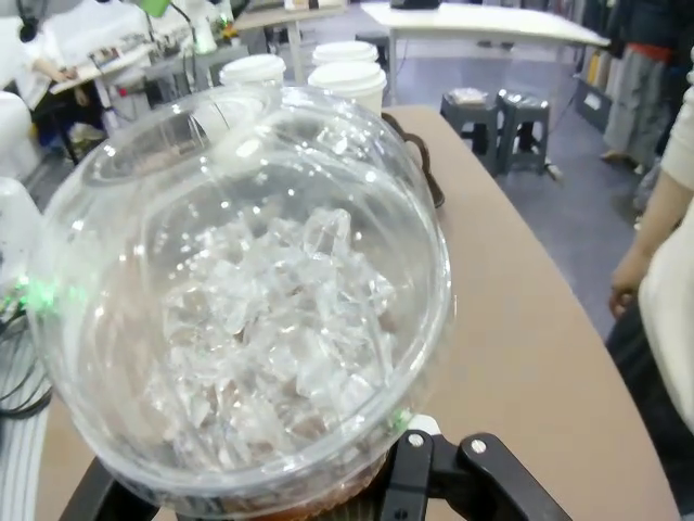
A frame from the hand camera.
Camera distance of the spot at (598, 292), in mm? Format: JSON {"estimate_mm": 1436}
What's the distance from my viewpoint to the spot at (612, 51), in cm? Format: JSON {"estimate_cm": 196.7}
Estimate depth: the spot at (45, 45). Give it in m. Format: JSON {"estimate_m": 1.314}
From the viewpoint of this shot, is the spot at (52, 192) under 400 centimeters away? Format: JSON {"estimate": true}
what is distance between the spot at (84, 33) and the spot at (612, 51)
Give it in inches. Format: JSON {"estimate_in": 128.6}
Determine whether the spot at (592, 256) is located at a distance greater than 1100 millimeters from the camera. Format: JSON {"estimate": true}
